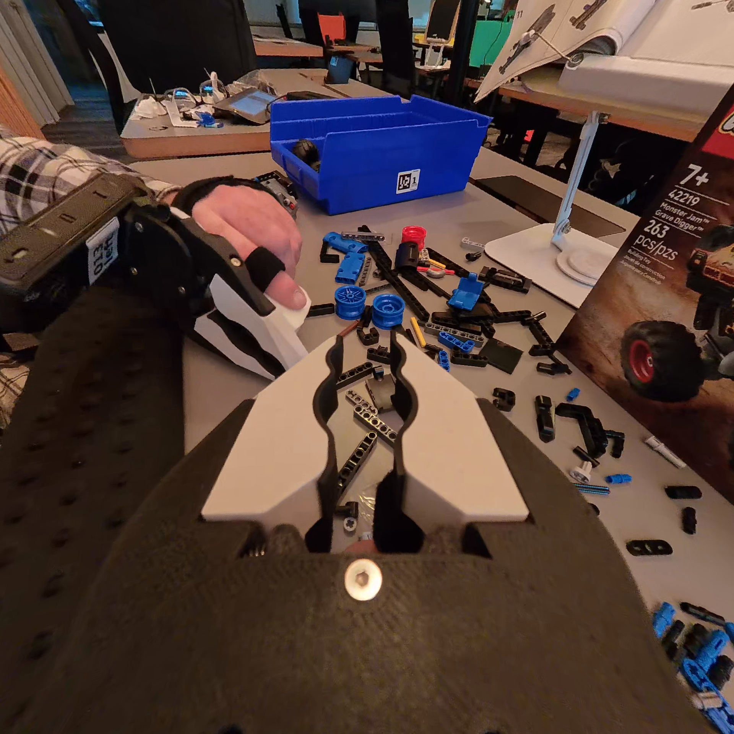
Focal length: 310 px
| depth to the point at <85, 234> | 17 cm |
| farther from viewpoint the point at <169, 261> vs the point at <424, 265> | The point at <424, 265> |
| the point at <730, 317> range from camera | 17 cm |
| closer: the point at <599, 96> or the point at <660, 358> | The point at <660, 358> |
| estimated depth of the point at <607, 83> | 26 cm |
